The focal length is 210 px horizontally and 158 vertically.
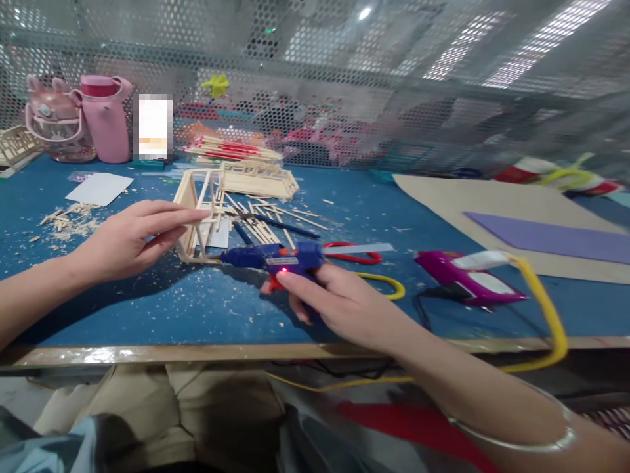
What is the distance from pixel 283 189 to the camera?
49.2cm

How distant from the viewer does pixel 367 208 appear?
58.8cm

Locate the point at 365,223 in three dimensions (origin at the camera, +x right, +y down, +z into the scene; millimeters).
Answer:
(84, -33, 521)

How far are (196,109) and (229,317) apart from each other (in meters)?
0.691

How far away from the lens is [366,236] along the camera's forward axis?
1.584 feet

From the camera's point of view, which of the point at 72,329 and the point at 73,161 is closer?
the point at 72,329

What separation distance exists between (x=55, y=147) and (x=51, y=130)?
59 mm

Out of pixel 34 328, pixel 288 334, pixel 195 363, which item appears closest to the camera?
pixel 34 328

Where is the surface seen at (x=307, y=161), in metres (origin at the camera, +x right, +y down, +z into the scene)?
(-0.015, -0.285, 0.684)

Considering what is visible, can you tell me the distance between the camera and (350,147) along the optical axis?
74.3 centimetres

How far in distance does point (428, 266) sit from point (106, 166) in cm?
64.1

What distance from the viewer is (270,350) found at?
0.729ft

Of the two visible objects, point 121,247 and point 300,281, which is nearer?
point 121,247

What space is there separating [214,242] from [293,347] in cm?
18.2

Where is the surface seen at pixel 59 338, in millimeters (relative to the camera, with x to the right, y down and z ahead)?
(-207, 130, 108)

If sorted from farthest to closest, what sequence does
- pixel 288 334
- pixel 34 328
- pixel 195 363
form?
1. pixel 195 363
2. pixel 288 334
3. pixel 34 328

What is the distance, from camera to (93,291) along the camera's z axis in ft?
0.488

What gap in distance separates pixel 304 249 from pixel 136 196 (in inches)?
12.61

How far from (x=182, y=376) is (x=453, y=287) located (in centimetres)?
40.4

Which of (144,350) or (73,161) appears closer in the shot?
(144,350)

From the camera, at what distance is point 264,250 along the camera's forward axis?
8.48 inches

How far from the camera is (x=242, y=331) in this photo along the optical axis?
21.6 cm

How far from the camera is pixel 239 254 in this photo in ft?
0.721
